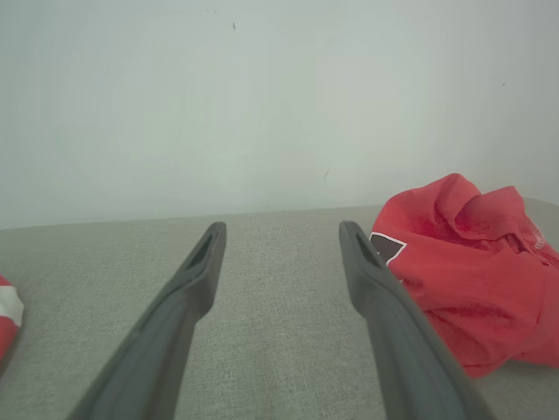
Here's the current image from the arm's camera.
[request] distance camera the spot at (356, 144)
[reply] 0.573 m
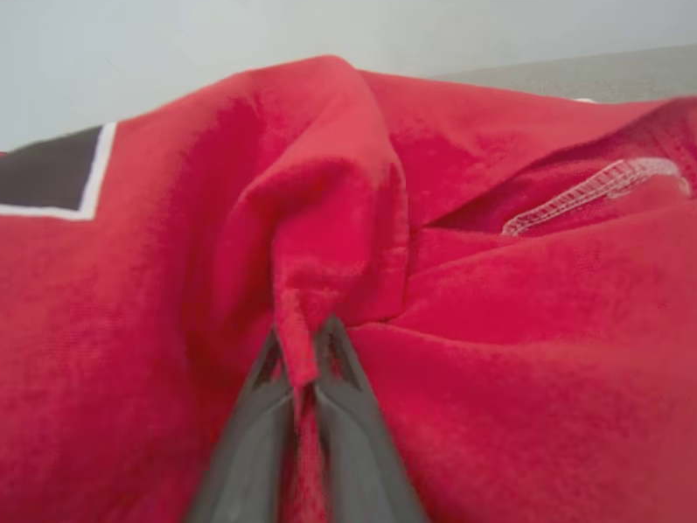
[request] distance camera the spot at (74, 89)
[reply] 0.660 m
